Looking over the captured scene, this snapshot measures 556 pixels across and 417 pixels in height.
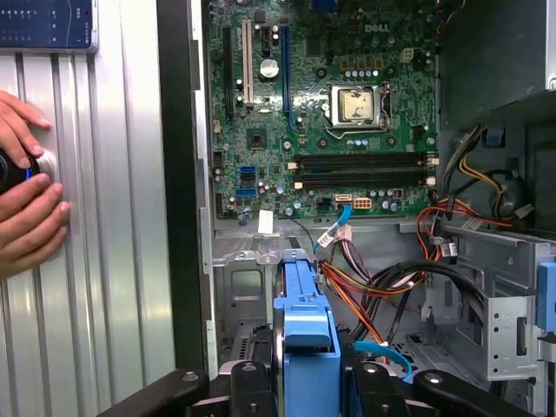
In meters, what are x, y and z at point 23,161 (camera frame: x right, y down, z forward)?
(-0.267, -0.054, 0.357)

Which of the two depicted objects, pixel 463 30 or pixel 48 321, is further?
pixel 48 321

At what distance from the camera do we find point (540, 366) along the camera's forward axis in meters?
0.24

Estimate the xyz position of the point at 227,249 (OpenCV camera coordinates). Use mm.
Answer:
(-43, 32, 294)

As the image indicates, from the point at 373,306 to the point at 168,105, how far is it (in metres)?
0.26

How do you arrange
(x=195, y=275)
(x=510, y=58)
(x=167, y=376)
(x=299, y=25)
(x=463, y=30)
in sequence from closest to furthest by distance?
1. (x=167, y=376)
2. (x=195, y=275)
3. (x=510, y=58)
4. (x=463, y=30)
5. (x=299, y=25)

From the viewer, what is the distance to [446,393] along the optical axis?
98mm

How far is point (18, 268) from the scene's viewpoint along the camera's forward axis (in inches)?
14.78

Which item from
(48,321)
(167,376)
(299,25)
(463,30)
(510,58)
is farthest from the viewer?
(48,321)

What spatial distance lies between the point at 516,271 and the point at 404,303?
0.483 feet

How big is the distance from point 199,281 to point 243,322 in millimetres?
193

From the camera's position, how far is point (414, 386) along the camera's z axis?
4.17 inches

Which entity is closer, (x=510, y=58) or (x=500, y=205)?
(x=510, y=58)

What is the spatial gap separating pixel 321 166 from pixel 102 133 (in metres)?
0.25

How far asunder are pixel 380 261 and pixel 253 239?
156mm

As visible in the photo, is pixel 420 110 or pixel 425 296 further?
pixel 420 110

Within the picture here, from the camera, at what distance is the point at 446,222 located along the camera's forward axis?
0.35 meters

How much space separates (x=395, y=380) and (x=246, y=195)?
0.927 ft

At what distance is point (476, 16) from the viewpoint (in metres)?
0.31

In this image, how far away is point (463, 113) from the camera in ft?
1.10

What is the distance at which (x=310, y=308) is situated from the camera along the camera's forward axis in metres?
0.14

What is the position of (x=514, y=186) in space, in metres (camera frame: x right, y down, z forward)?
(0.268, -0.030, 0.384)

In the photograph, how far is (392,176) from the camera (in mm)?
372
